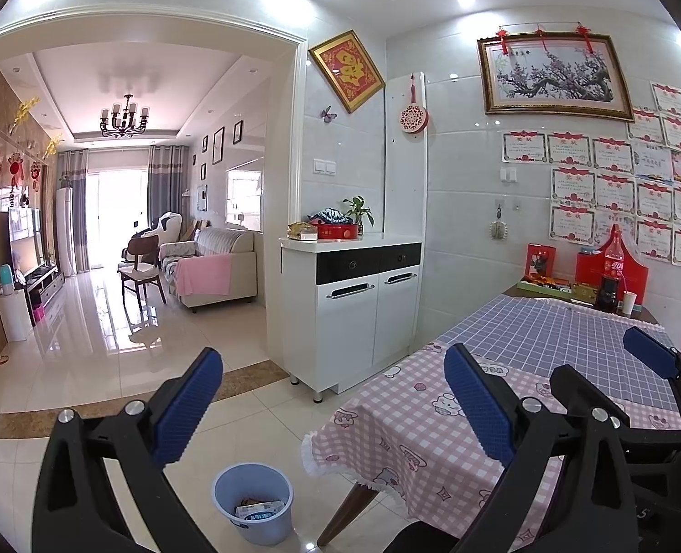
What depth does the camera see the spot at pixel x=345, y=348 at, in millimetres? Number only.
1505
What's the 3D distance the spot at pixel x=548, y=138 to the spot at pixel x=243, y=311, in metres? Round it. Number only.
2.96
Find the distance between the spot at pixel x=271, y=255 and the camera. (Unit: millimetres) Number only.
1681
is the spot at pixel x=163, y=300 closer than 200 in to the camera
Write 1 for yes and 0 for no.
1
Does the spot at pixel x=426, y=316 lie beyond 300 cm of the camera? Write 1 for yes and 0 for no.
0
